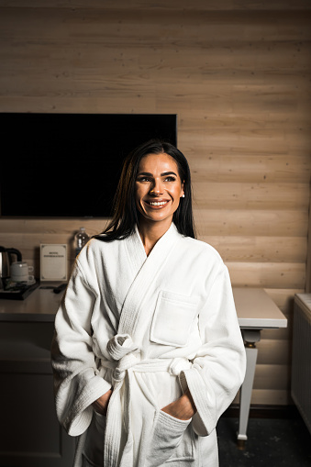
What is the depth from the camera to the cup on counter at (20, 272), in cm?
240.4
